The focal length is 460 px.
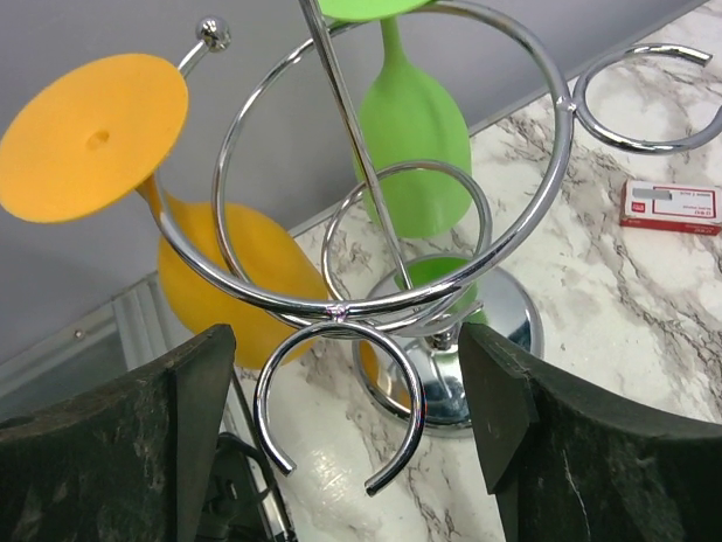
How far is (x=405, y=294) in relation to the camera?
0.130 meters

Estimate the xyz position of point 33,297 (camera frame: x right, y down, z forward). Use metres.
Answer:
(-0.303, 0.024, 0.424)

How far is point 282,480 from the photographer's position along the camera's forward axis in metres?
0.345

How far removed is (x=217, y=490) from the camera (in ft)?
1.112

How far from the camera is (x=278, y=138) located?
16.23 inches

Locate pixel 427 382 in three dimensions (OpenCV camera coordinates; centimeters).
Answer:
(4.8, 8.2, 33.6)

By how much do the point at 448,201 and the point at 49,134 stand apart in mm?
209

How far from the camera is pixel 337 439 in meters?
0.349

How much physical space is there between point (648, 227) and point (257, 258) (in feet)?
1.036

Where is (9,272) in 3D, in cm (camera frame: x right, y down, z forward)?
(-30.2, 0.2, 39.4)

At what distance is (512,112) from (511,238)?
377 mm

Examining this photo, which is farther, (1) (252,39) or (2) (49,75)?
(1) (252,39)

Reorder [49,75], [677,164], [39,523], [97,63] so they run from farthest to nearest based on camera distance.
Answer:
[677,164] > [49,75] > [97,63] > [39,523]

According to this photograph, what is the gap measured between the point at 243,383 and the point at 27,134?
0.890 ft

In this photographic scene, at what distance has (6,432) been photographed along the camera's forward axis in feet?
0.219

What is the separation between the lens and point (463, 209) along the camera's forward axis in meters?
0.305

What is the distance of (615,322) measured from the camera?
13.35 inches

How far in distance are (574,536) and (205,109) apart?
371 millimetres

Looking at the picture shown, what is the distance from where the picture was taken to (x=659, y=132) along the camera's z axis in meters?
0.407

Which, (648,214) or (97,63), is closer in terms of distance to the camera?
(97,63)

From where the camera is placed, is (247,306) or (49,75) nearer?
(247,306)

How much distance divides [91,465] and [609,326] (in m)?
0.353

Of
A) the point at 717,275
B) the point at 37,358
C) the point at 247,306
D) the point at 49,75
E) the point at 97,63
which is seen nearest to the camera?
the point at 97,63
